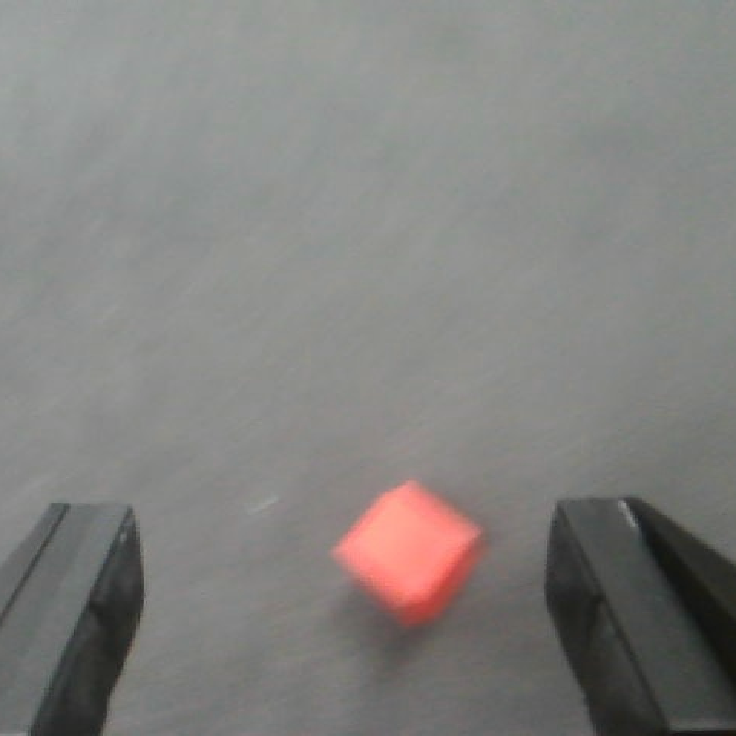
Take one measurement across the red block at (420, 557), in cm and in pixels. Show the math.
Actual size ≈ 5.0 cm
Edges: (367, 510), (458, 590)
Size in the image = √((458 − 367)² + (590 − 510)²) = 121 px
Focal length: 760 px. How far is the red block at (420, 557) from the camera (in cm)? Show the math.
Depth = focal length × actual size / size in the image = 760 × 5.0 / 121 = 31.4 cm
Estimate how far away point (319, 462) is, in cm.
35.6
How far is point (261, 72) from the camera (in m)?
0.517
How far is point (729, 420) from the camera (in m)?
0.338
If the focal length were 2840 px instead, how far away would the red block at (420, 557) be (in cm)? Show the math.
Depth = focal length × actual size / size in the image = 2840 × 5.0 / 121 = 117.4 cm
